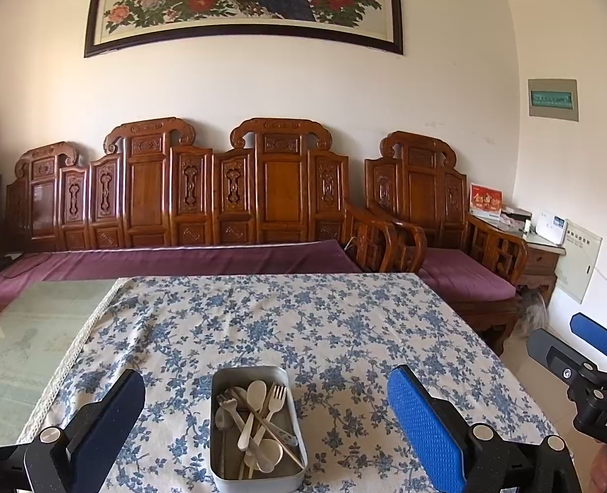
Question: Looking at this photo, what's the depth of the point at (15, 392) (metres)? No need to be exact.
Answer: 0.3 m.

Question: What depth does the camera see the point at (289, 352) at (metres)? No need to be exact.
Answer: 0.6 m.

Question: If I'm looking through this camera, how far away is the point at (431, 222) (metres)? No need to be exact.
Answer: 1.7 m.

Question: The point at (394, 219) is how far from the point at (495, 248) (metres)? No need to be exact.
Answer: 0.7 m.

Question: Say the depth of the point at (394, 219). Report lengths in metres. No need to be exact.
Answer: 1.3 m.

